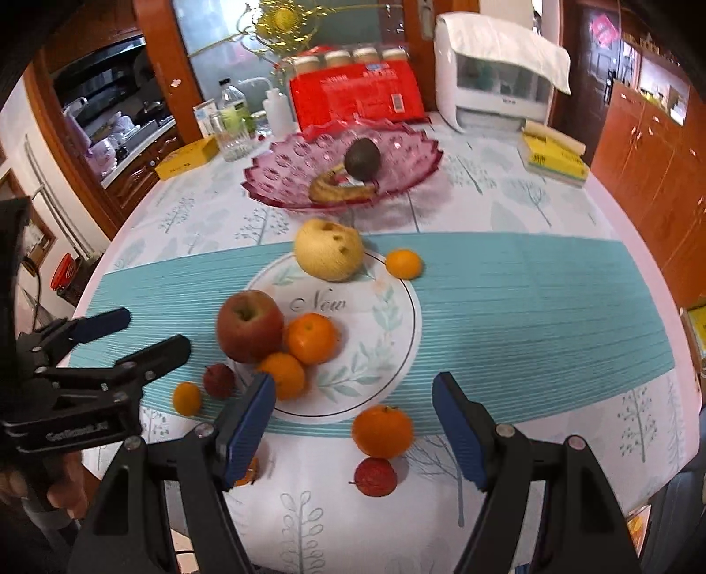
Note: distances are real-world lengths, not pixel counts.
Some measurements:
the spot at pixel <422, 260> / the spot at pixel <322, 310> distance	12.4 centimetres
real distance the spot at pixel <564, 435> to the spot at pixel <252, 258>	40.4 centimetres
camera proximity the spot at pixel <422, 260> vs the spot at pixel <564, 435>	The spot at pixel <564, 435>
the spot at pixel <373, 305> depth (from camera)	26.9 centimetres
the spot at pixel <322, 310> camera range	27.3 centimetres
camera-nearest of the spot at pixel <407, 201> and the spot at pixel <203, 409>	The spot at pixel <203, 409>
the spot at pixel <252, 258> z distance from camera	32.8 centimetres
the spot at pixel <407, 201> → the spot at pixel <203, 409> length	36.0 centimetres
